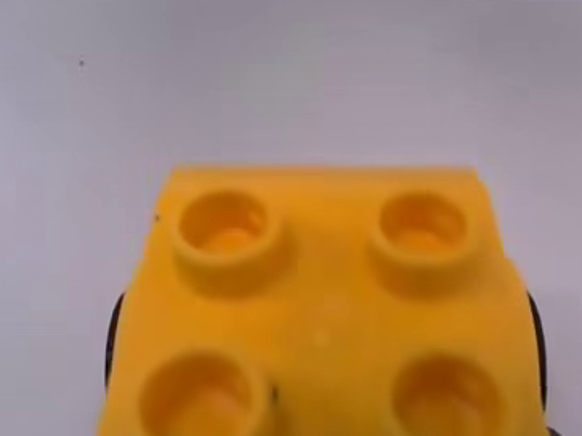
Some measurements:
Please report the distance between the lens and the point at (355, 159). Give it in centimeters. ~14.8 centimeters
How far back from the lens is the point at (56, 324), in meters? ~0.128 meters
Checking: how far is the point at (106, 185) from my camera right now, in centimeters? ~15.1 centimeters
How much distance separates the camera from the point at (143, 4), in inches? ~7.9 inches
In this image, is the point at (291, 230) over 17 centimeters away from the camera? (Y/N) N
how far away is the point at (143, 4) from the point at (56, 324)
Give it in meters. ~0.115 meters
